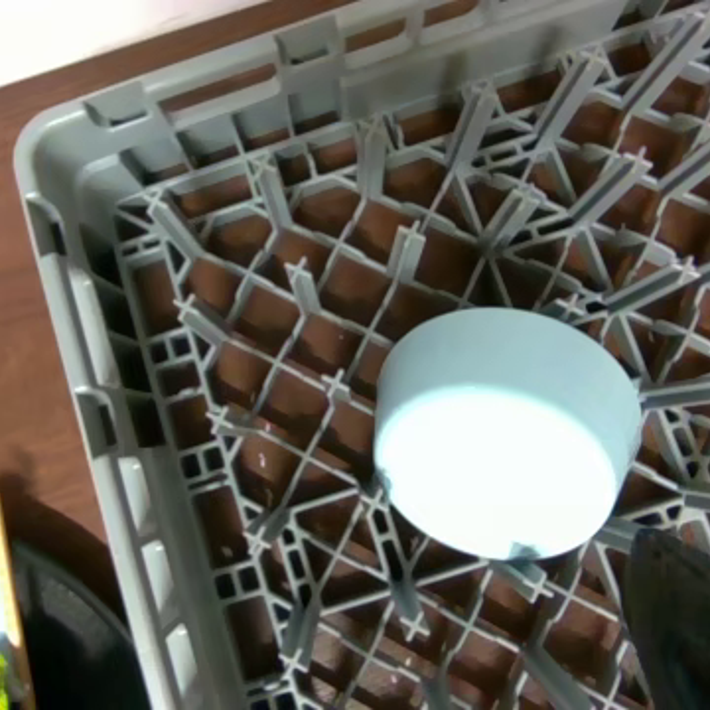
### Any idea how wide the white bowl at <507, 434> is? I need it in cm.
10.4

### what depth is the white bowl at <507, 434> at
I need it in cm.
24.9

